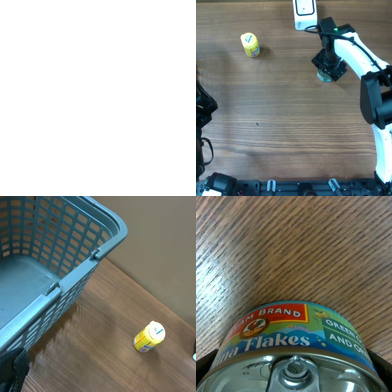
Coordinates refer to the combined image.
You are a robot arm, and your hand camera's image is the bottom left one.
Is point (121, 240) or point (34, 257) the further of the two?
point (34, 257)

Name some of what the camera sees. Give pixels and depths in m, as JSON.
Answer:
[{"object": "bottle", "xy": [149, 338], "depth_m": 0.463}, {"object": "basket", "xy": [105, 245], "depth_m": 0.295}]

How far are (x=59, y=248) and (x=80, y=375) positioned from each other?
0.341 meters

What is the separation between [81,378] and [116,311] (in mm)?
239

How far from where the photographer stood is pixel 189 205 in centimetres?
50.1

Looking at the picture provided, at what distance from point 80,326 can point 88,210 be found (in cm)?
30.3

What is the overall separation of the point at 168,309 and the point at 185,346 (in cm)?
15.8

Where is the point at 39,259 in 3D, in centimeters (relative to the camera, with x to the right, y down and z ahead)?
(-17.5, -10.5, 55.4)

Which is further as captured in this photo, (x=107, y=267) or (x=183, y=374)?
(x=107, y=267)

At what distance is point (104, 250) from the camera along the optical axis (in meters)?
0.287

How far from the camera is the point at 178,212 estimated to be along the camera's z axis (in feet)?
1.727

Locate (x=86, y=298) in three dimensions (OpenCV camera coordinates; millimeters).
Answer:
(-37, 13, 583)

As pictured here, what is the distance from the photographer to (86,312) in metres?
0.546

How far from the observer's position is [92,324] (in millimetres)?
526

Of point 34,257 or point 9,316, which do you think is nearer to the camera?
point 9,316

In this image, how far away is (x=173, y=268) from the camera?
0.622 m

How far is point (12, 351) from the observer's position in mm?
90

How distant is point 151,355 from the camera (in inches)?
20.73
